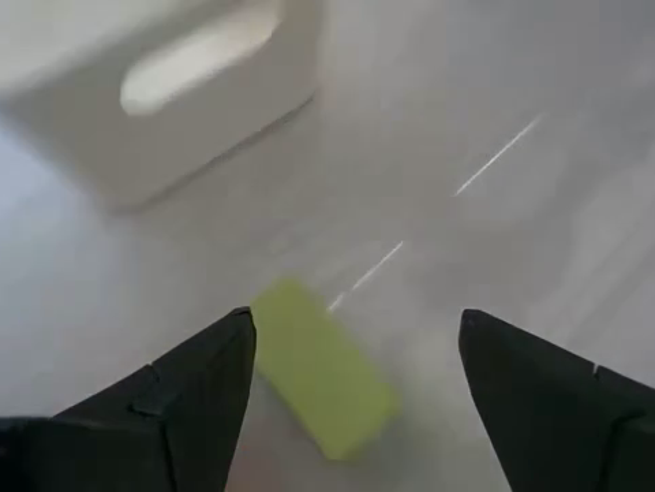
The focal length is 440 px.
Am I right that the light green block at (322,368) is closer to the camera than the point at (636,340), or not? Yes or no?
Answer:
yes
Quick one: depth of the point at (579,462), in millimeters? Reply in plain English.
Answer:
From where the picture was taken, the point at (579,462) is about 66 millimeters away.
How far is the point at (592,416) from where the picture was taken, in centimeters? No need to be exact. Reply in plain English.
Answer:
In this image, the depth of the point at (592,416) is roughly 6 centimeters.
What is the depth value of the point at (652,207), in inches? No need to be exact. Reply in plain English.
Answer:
The camera sees the point at (652,207) at a depth of 8 inches.
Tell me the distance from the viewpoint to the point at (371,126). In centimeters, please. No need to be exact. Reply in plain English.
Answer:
In camera coordinates, the point at (371,126) has a depth of 21 centimeters.
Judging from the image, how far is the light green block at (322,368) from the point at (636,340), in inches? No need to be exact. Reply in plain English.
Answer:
The Euclidean distance from the light green block at (322,368) to the point at (636,340) measures 5 inches.
